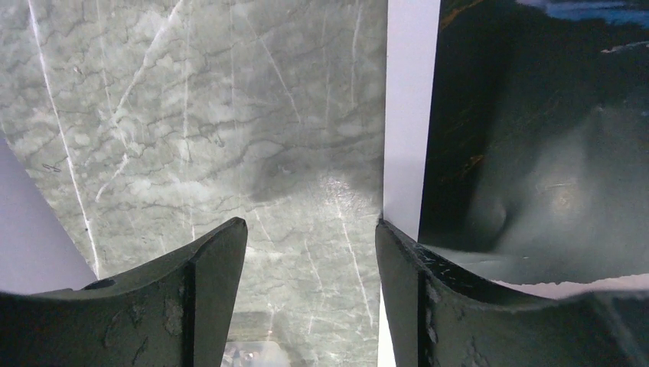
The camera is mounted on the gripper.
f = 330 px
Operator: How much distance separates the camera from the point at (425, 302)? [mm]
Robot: The depth is 80mm.
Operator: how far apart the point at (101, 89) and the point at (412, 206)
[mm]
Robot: Just about 154mm.
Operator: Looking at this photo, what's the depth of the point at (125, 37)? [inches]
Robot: Looks like 5.5in.
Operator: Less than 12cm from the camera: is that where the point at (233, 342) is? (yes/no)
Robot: no
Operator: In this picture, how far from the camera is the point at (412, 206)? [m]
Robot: I'd say 0.143m.
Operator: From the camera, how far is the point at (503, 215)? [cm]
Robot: Approximately 13.5cm.
